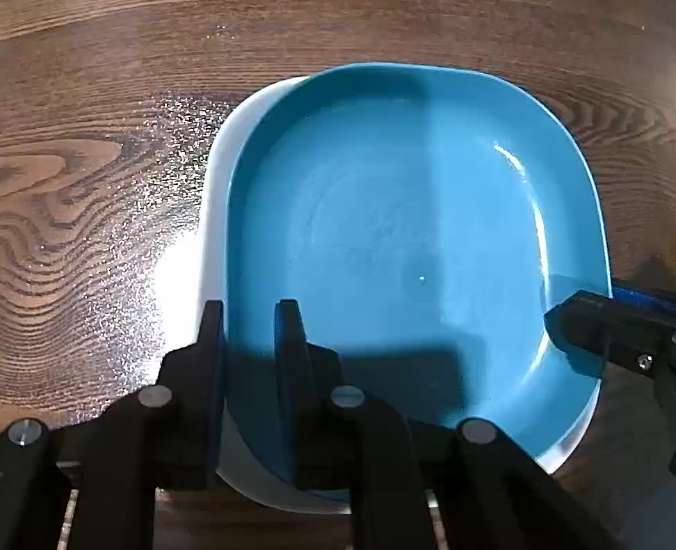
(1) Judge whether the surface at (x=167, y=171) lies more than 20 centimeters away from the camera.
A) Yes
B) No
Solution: B
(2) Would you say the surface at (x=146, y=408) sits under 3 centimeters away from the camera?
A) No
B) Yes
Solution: A
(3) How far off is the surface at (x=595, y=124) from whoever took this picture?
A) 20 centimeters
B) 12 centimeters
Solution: A
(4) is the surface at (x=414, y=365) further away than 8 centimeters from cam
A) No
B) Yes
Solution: B
